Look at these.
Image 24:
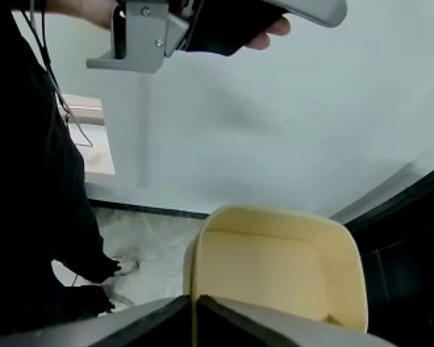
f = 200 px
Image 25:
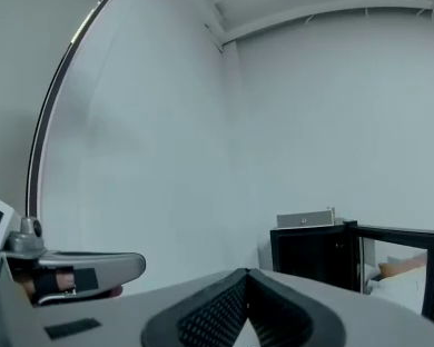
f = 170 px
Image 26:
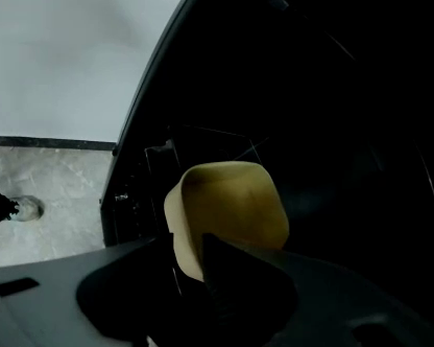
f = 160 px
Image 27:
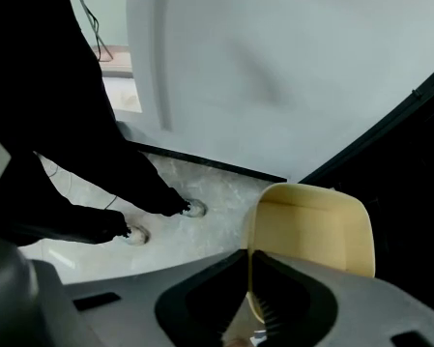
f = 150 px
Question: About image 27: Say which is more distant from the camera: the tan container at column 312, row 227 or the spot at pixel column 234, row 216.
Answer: The spot at pixel column 234, row 216, it's more distant.

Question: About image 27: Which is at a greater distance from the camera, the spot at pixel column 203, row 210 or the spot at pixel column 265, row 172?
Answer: The spot at pixel column 265, row 172, it's more distant.

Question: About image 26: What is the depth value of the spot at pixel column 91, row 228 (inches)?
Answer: About 21.3 inches.

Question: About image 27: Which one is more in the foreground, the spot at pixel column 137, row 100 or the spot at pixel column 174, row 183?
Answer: The spot at pixel column 137, row 100 is in front.

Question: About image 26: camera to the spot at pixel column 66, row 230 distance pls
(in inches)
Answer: 18.3 inches.

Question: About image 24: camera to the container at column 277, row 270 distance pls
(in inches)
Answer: The camera is 6.0 inches from the container at column 277, row 270.

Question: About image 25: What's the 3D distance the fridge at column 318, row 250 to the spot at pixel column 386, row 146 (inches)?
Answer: I'd say 35.9 inches.

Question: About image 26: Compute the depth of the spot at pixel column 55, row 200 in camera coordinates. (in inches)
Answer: It's 18.5 inches away.

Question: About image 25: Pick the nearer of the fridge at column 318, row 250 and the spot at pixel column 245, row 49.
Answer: The fridge at column 318, row 250, it seems.

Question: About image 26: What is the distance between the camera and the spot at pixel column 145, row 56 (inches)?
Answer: 15.2 inches, roughly.

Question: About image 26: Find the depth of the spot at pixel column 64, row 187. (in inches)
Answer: Approximately 20.2 inches.

